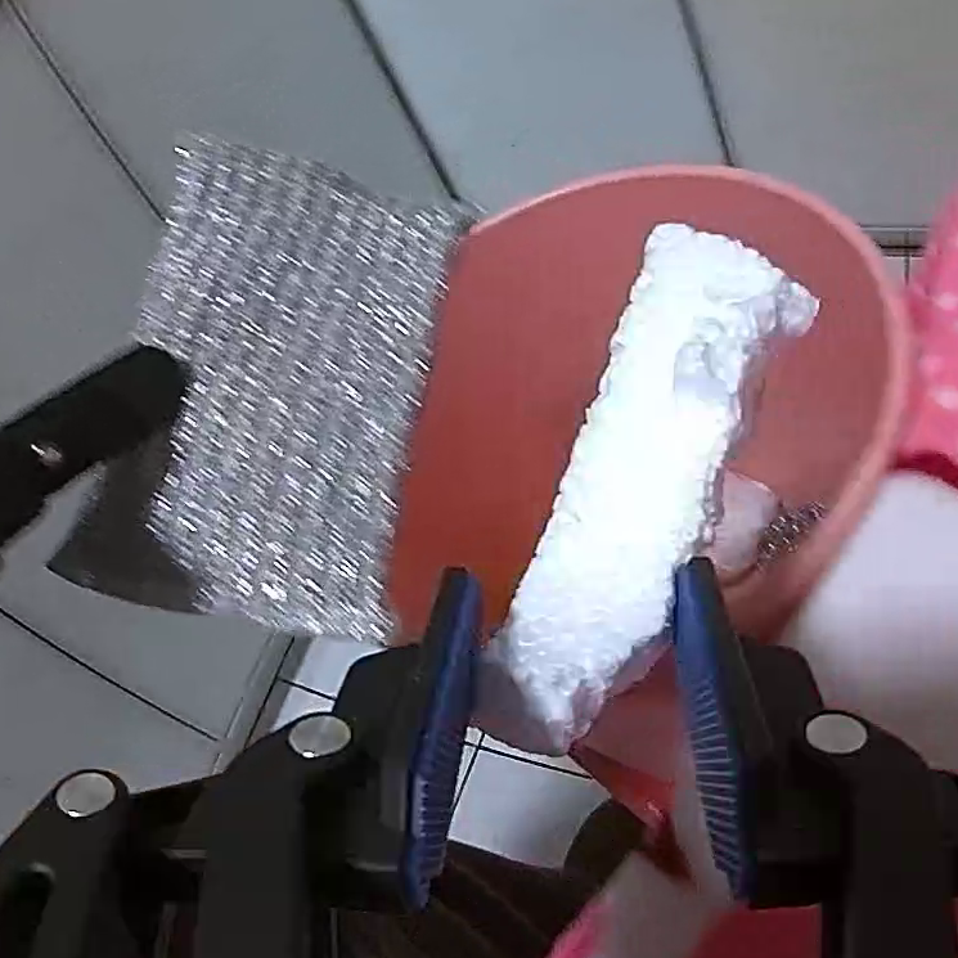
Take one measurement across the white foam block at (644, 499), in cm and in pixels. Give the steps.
Actual size ≈ 2.6 cm
Endpoints: (567, 469), (713, 527)
Size in the image = √((713 - 567)² + (527 - 469)²) = 157 px
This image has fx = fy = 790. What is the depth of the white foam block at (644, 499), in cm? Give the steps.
Distance from the camera = focal length · actual size / size in the image = 790 · 2.6 / 157 = 13.1 cm
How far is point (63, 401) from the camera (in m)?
0.142
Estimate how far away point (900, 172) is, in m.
0.787
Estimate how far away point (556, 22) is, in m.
0.780
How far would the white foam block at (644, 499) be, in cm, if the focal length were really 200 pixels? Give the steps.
Distance from the camera = focal length · actual size / size in the image = 200 · 2.6 / 157 = 3.3 cm
